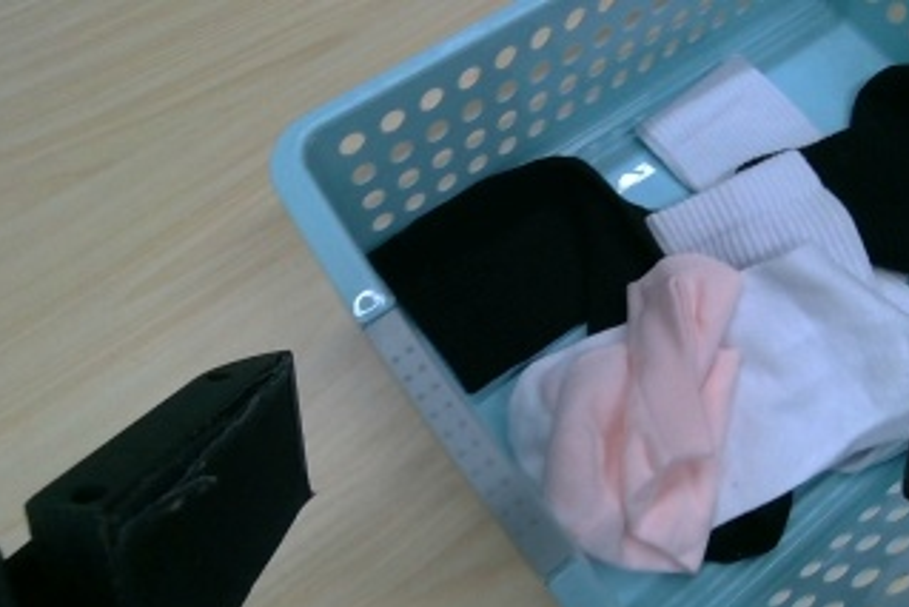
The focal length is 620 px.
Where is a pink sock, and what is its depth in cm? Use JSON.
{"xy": [665, 408], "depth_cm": 20.5}
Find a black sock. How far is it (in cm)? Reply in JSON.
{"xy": [514, 263], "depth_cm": 25.1}
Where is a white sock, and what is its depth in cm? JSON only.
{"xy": [813, 354], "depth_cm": 22.8}
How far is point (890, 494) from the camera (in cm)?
22.0
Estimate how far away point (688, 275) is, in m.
0.225
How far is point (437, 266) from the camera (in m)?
0.247
